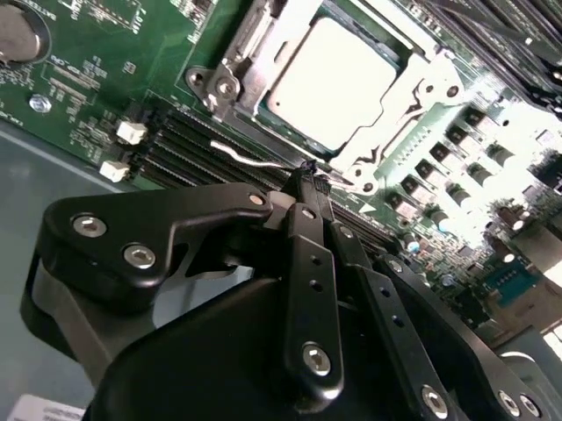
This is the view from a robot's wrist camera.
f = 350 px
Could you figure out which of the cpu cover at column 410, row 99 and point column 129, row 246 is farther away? The cpu cover at column 410, row 99
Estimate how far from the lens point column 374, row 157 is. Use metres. Roughly 0.161 metres
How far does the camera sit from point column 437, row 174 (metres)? Roughly 0.164 metres
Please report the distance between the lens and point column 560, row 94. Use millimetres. Roughly 142 millimetres
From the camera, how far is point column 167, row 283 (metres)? Roughly 0.091 metres
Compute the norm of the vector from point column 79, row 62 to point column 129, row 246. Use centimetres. Roughly 10.9 centimetres
